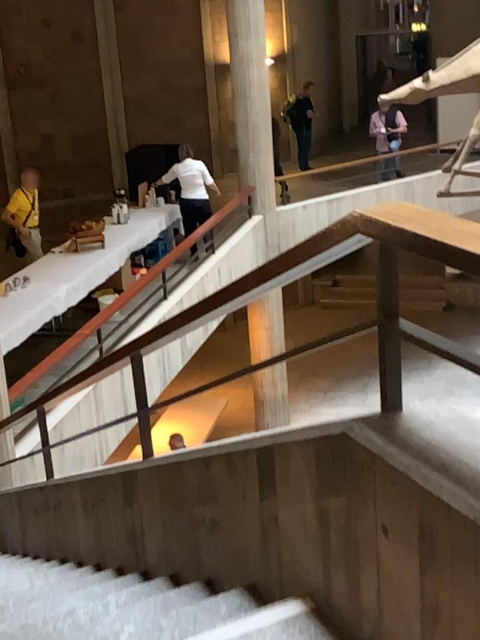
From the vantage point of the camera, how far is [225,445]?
112 inches

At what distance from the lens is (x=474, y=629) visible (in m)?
1.86

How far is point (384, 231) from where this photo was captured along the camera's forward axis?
1983 mm

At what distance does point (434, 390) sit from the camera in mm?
2286

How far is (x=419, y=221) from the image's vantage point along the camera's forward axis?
1.93 meters

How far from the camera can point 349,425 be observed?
2289 millimetres

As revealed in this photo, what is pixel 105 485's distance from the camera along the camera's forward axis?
3978mm

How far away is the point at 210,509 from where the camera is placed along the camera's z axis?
3091 millimetres

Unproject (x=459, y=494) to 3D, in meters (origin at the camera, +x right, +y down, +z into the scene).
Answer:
(0.39, 0.31, 1.88)

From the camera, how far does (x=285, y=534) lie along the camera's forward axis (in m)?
2.59
